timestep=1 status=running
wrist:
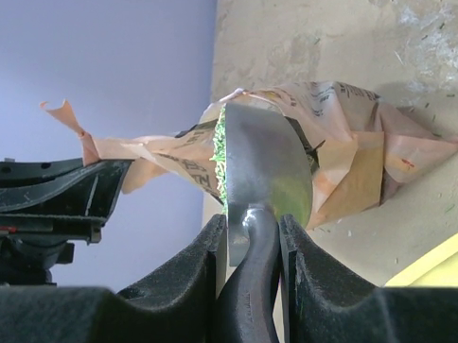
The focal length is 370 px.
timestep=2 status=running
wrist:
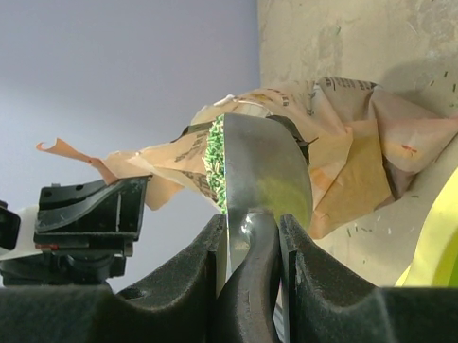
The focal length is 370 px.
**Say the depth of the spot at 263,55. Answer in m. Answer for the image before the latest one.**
0.622 metres.

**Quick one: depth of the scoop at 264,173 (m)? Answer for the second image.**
0.161 metres.

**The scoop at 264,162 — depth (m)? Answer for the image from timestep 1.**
0.160 metres.

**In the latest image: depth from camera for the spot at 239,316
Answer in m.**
0.085 metres.

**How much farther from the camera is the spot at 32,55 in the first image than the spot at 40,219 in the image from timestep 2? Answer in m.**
0.360 metres.

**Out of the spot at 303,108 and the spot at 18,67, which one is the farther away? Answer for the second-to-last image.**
The spot at 18,67.

